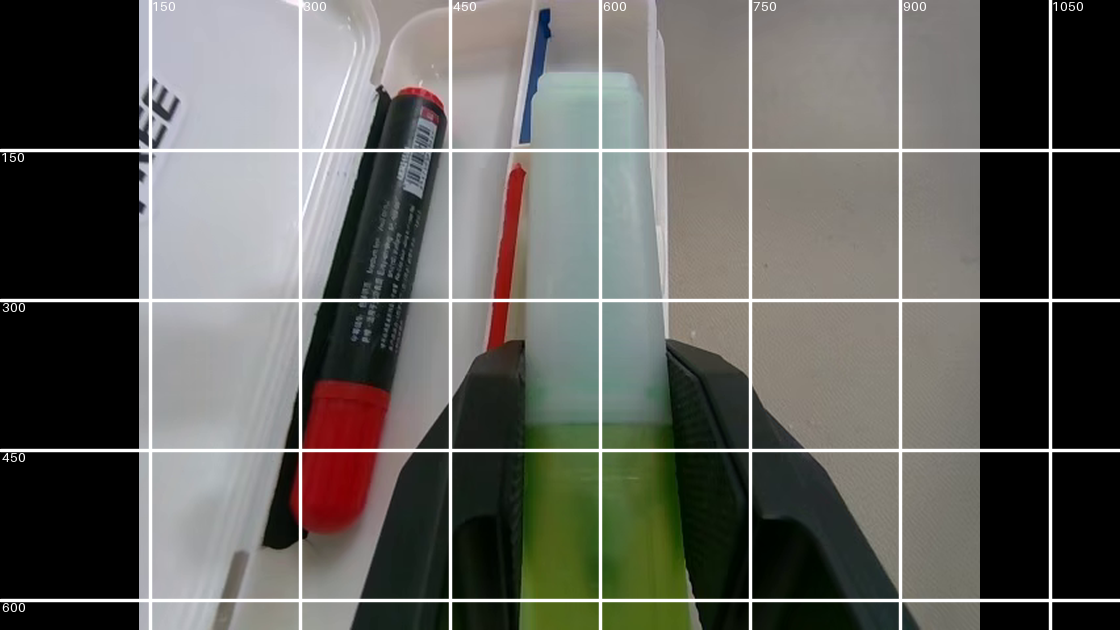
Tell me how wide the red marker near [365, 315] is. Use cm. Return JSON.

{"result_cm": 1.7}

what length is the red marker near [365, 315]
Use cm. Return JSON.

{"result_cm": 12.7}

